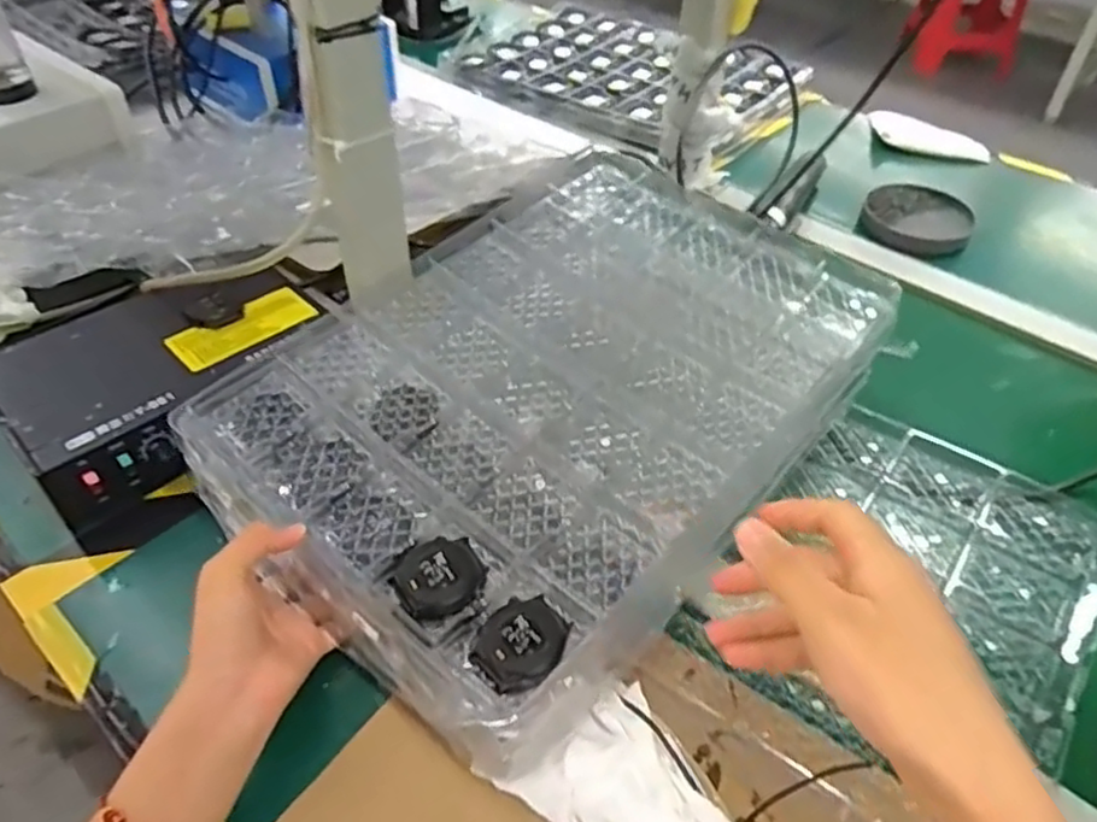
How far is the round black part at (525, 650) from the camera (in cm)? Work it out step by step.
Opposite edges: (486, 678), (556, 610)
Real size ≈ 5.1 cm
Size in the image = sqrt((556 - 486)^2 + (678 - 610)^2) = 98 px
Focal length ≈ 780 px
Distance from the camera = focal length * real size / size in the image = 780 * 5.1 / 98 = 40.6 cm
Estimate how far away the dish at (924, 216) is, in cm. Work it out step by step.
Opposite edges: (862, 204), (971, 237)
Real size ≈ 12.3 cm
Size in the image = sqrt((971 - 862)^2 + (237 - 204)^2) = 114 px
Distance from the camera = focal length * real size / size in the image = 780 * 12.3 / 114 = 84.2 cm
